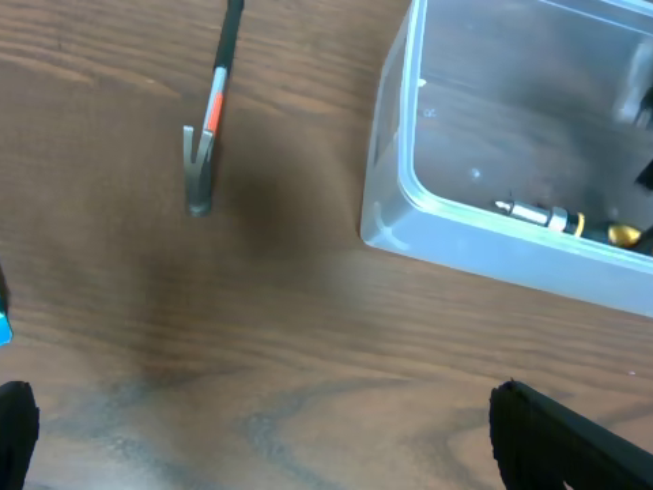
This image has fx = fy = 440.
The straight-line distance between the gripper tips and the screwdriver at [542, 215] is 30.8 cm.
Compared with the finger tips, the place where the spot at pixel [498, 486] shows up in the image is lower.
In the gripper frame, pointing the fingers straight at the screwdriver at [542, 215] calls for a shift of 19.5 cm right and 5.1 cm down.
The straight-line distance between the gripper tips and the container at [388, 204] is 17.9 cm.
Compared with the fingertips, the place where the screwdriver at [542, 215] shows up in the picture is higher.
